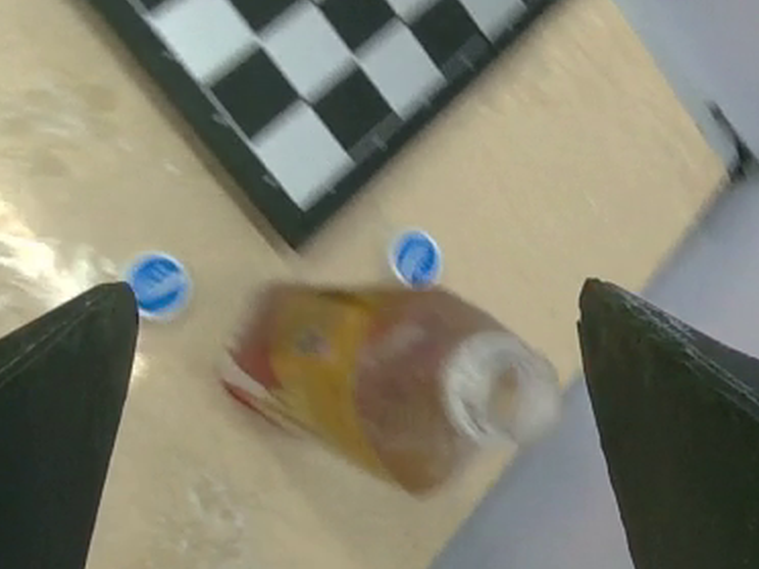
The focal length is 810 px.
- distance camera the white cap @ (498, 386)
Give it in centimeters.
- around 22.9 cm
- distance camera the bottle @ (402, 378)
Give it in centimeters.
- around 23.9 cm
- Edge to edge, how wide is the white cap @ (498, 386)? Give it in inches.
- around 1.4 in
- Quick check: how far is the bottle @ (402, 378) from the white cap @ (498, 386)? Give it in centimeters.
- around 2.9 cm
